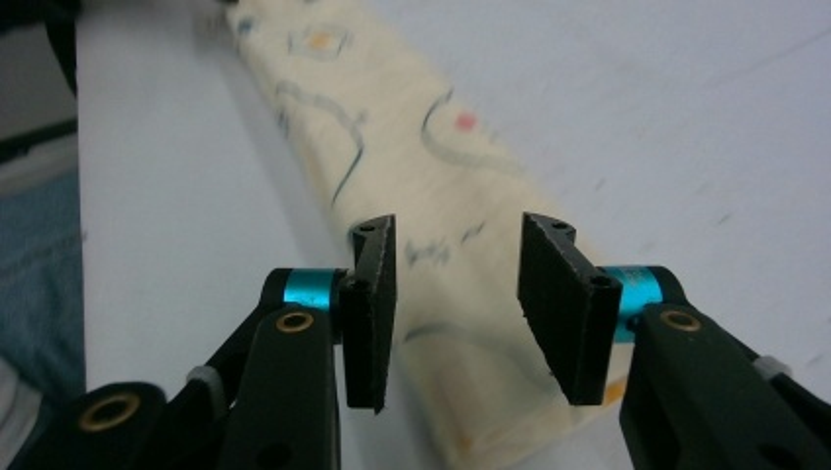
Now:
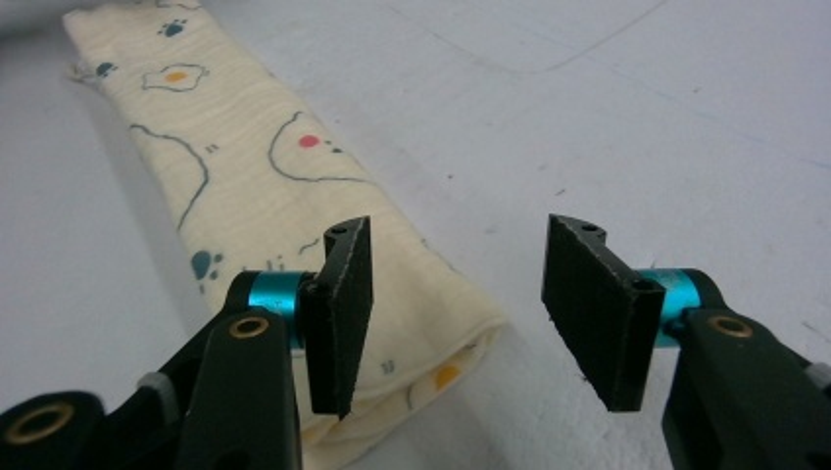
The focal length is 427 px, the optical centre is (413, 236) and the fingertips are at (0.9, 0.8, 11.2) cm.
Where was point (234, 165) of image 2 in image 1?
[387, 139]
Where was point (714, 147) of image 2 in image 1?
out of view
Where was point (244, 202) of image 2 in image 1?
[400, 178]
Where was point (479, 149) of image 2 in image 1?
[630, 159]
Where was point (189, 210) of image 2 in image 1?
[346, 180]
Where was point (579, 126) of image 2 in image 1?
[741, 150]
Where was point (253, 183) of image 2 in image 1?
[408, 159]
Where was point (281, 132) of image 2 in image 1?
[434, 109]
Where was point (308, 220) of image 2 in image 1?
[467, 205]
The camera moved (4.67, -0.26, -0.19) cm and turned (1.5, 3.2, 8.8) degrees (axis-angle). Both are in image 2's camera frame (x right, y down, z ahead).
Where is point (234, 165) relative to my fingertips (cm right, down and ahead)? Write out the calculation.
Same point in image 1: (387, 139)
Lens distortion: small
With the camera's turn undone = (387, 139) rotated by (-1.5, -3.2, -8.8) degrees = (350, 157)
Disparity in x = 350 - 234 = 116 px
Pixels from centre = 350 - 413 = -63 px
Depth = (focal length * move right - pixels from centre * move ahead) / disparity = (427 * 4.67 - (-63) * (-0.19)) / 116 = (1994.09 - 11.97) / 116 = 1982.12 / 116 = 17.1 cm
Right of the camera = (x - centre x) * depth / focal length = (234 - 413) * 17.1 / 427 = -7.2 cm
Down from the camera = (y - centre y) * depth / focal length = (165 - 236) * 17.1 / 427 = -2.8 cm
Offset = (right, down, depth) - fingertips = (-7.2, -2.8, 17.1) - (0.9, 0.8, 11.2) = (-8.1, -3.6, 5.9) cm
Between the fingers? no
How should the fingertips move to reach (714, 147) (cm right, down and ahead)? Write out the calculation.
Same point in image 1: out of view, so can't triangulate
Depth ≈ 17.0 cm
Right of the camera = (x - centre x) * depth / focal length = (714 - 413) * 17.0 / 427 = 12.0 cm
Down from the camera = (y - centre y) * depth / focal length = (147 - 236) * 17.0 / 427 = -3.5 cm
Offset = (right, down, depth) - fingertips = (12.0, -3.5, 17.0) - (0.9, 0.8, 11.2) = (11.1, -4.3, 5.8) cm
Between the fingers? no
